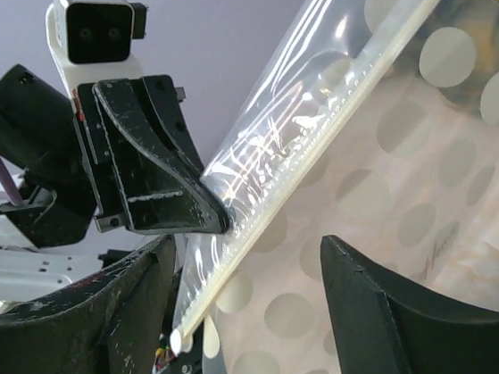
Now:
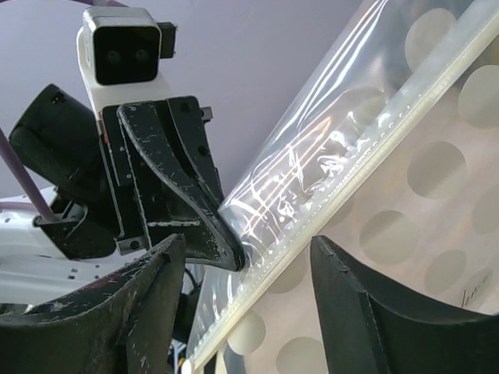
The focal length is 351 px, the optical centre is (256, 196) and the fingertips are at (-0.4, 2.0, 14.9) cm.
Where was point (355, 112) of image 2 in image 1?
[324, 74]
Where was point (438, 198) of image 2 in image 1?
[406, 155]
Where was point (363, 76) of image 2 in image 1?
[328, 41]
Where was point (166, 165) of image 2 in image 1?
[145, 139]
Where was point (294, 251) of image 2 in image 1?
[275, 208]
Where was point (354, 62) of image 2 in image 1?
[319, 26]
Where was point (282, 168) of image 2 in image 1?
[259, 132]
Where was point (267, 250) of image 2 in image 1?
[250, 210]
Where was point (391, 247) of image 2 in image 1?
[366, 203]
